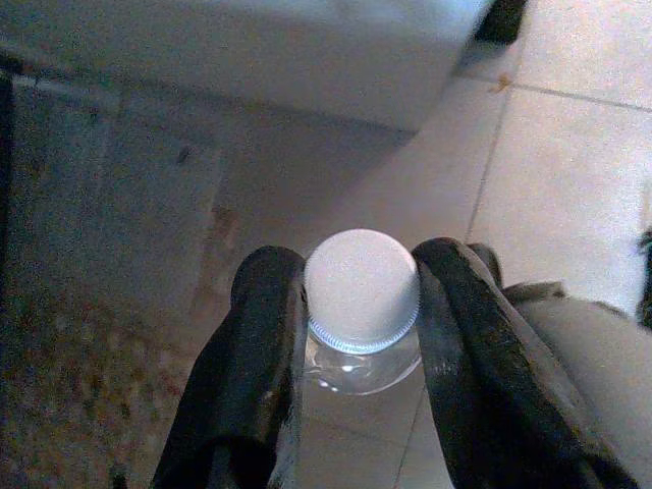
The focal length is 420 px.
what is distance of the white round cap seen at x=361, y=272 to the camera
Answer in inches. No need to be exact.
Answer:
4 in.
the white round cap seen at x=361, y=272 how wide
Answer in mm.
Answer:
26 mm.
